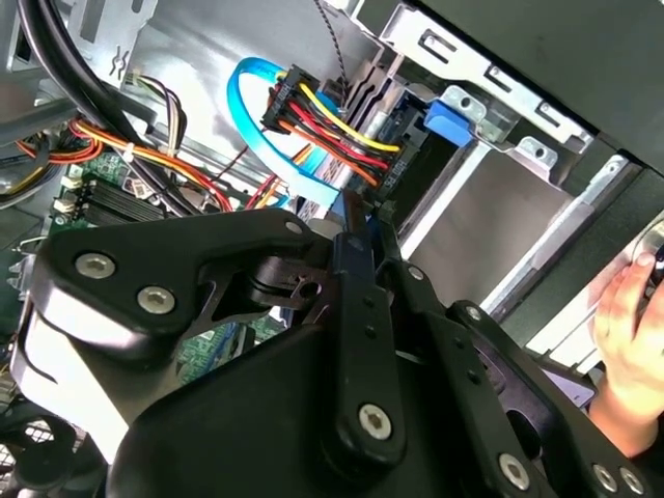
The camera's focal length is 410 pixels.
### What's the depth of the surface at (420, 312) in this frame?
4.1 inches

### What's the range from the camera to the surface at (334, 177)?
6.9 inches

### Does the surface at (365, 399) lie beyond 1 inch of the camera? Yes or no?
yes

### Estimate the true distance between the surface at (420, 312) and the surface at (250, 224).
1.9 inches

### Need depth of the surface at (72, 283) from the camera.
2.5 inches

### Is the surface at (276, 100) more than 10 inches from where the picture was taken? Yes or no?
no

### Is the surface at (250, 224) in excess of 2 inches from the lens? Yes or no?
yes

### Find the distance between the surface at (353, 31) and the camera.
10.7 inches

